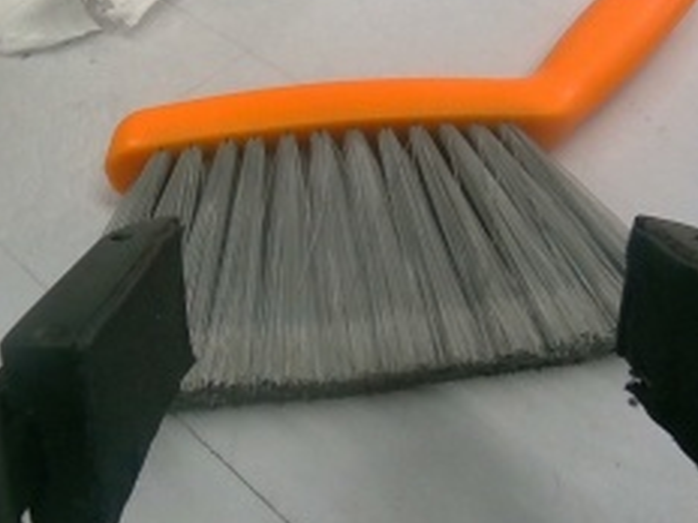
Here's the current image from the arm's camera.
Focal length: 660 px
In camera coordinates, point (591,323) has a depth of 13.9cm.
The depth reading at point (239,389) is 13.3cm.
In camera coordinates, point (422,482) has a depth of 13.5cm.
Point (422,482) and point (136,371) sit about 7.6cm from each other.
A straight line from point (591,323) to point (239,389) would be 7.4cm long.
